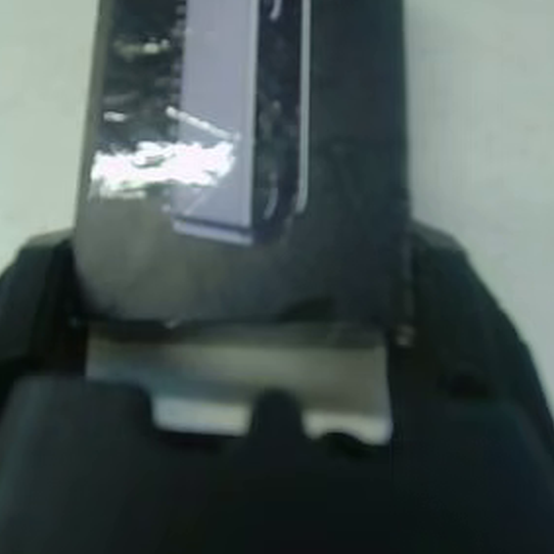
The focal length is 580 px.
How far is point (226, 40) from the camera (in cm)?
9.9
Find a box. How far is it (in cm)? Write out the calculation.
Location: (245, 202)
Edges: (92, 71), (402, 71)
Apparent size = 402 - 92 = 310 px
Real size ≈ 5.3 cm
Depth = focal length * real size / apparent size = 580 * 5.3 / 310 = 9.9 cm
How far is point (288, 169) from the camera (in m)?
0.093
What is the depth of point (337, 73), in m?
0.096
